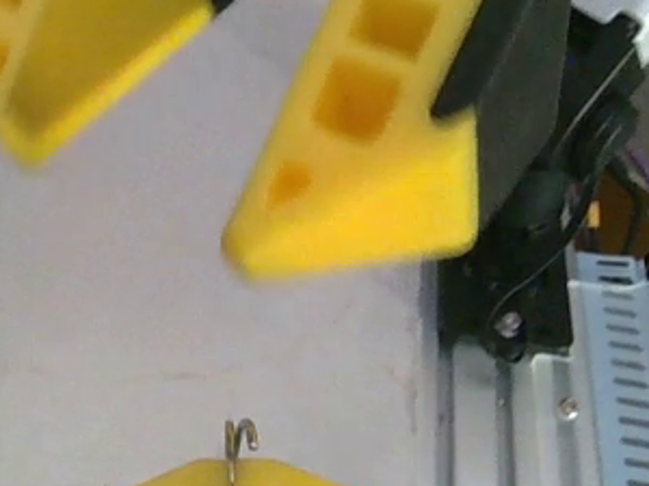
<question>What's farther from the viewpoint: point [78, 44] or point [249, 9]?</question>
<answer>Point [249, 9].</answer>
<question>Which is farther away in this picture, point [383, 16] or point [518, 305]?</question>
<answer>Point [518, 305].</answer>
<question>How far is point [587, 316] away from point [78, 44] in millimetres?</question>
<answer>397 mm.</answer>
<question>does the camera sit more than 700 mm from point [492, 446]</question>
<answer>No.</answer>
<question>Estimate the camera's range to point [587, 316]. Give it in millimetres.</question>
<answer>488 mm.</answer>
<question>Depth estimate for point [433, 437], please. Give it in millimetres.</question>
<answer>433 mm.</answer>
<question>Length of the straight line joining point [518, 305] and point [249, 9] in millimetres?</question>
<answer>289 mm.</answer>
